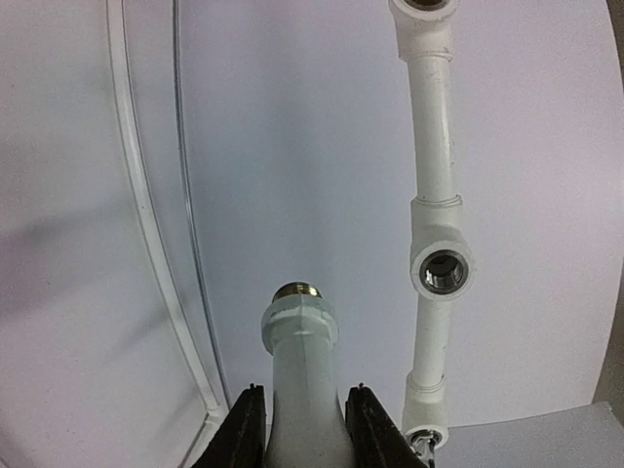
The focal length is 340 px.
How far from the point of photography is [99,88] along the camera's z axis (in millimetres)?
382

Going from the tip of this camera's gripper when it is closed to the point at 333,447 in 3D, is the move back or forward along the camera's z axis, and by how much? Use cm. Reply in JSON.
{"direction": "back", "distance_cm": 2.6}

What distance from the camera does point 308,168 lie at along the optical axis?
0.60m

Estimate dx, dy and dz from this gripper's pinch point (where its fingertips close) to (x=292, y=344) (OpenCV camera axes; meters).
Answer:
(-0.006, -0.016, 0.008)

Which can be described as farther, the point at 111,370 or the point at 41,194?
the point at 111,370

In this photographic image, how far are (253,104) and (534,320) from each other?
2.322ft

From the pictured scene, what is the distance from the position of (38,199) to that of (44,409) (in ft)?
0.78

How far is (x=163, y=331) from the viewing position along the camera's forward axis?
51.8 cm

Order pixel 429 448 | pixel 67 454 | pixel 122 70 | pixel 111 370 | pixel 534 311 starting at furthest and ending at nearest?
pixel 534 311, pixel 122 70, pixel 111 370, pixel 67 454, pixel 429 448

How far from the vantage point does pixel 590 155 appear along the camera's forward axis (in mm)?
480

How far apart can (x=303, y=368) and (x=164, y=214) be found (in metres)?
0.52

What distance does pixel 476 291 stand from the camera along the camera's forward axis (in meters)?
0.58

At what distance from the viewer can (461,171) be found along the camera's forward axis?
54.8 centimetres

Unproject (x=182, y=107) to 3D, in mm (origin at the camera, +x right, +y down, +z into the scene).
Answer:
(-247, -256, 617)

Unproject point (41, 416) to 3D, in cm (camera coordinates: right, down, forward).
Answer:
(-29.4, 20.3, 25.5)

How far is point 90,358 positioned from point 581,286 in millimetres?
871

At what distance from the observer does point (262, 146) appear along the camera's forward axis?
607mm

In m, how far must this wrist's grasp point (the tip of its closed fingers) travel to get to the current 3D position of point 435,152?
0.15

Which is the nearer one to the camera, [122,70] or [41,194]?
[41,194]

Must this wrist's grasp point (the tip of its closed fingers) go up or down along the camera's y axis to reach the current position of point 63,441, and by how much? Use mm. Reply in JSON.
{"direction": "down", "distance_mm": 195}

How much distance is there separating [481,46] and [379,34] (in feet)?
0.62

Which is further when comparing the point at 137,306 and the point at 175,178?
the point at 175,178

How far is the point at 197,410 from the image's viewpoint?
58.4 cm

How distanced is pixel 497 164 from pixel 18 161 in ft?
2.33

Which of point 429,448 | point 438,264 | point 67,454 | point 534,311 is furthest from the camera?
point 534,311

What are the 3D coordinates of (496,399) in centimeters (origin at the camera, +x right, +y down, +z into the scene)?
(43.7, 37.5, 61.8)

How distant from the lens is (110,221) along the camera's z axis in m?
0.41
